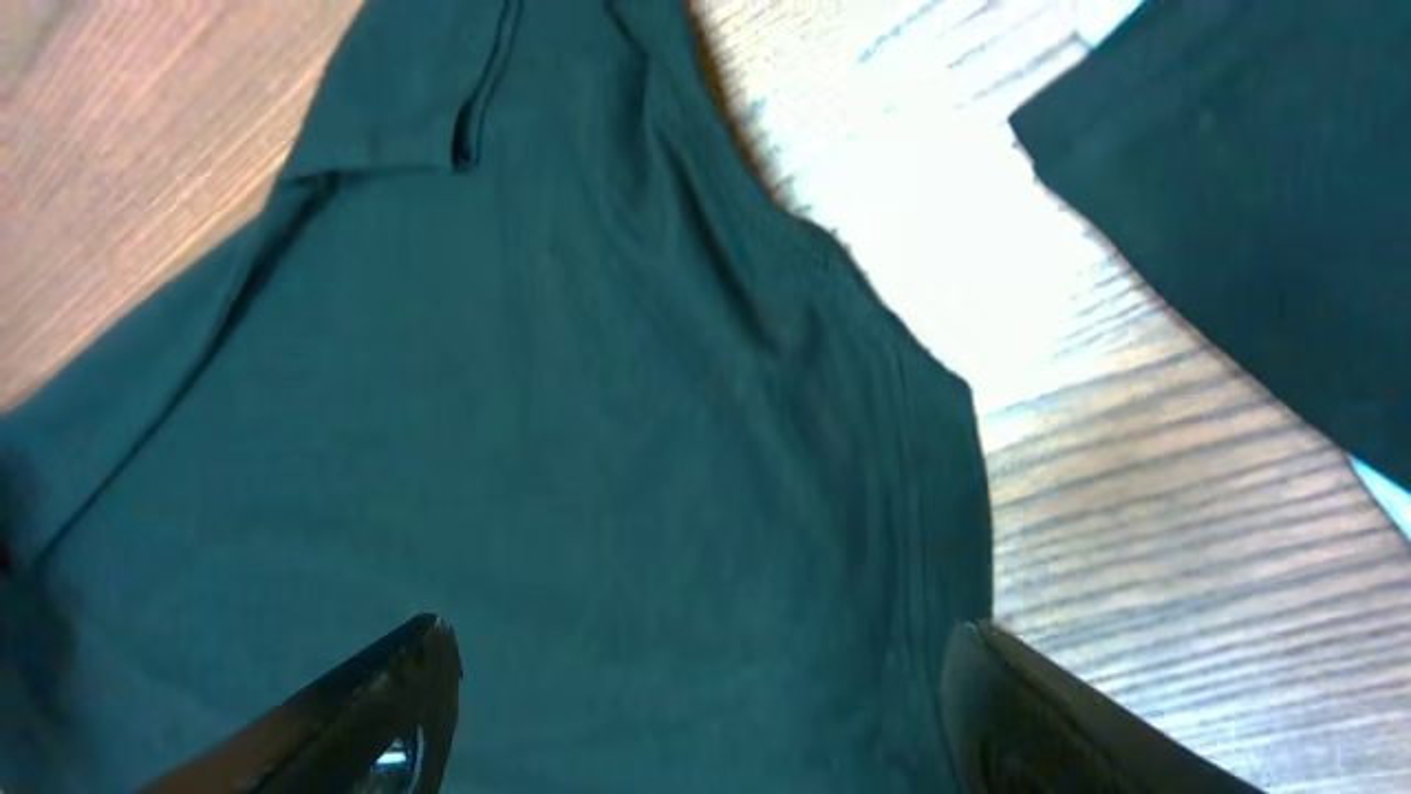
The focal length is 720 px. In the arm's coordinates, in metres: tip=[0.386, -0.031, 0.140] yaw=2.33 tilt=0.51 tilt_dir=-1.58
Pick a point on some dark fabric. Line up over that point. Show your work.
Dark fabric: at (532, 398)
Where the gripper would land: (869, 467)
Offset right in the image ≈ -0.131 m
Offset up in the image ≈ 0.017 m
Image right, in the arm's axes = (cos(yaw), sin(yaw)) = (cos(2.33), sin(2.33)) = (-0.688, 0.725)
Image up, in the arm's axes = (-sin(yaw), cos(yaw)) = (-0.725, -0.688)
Move = offset right × image right + offset up × image up = -0.131 × (-0.688, 0.725) + 0.017 × (-0.725, -0.688) = (0.078, -0.107) m
Target = tip + move = (0.386, -0.031) + (0.078, -0.107) = (0.464, -0.138) m
Length of the move = √(0.078² + (-0.107)²) = 0.132 m
Lined up to begin with (within 0.02 m)? 0.132 ≥ 0.02, so no
